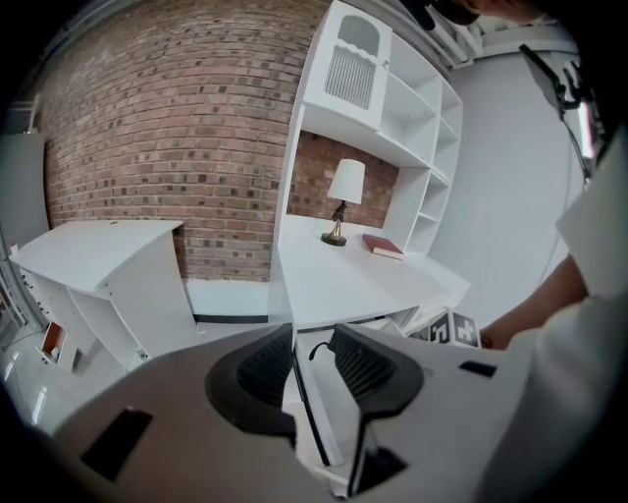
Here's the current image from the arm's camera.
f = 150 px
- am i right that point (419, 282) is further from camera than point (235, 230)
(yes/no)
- No.
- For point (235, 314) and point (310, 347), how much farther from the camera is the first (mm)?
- Approximately 590 millimeters.
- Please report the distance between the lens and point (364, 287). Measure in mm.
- Approximately 415 millimeters.
